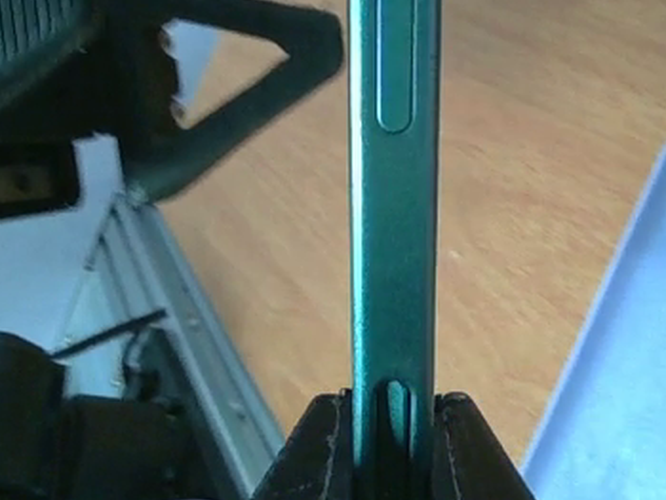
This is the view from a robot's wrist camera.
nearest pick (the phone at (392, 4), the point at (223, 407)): The phone at (392, 4)
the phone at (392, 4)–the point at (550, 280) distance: 8.1 in
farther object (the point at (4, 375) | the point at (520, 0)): The point at (4, 375)
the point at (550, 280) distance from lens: 10.0 in
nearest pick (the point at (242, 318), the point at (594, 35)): The point at (594, 35)
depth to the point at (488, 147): 11.6 in
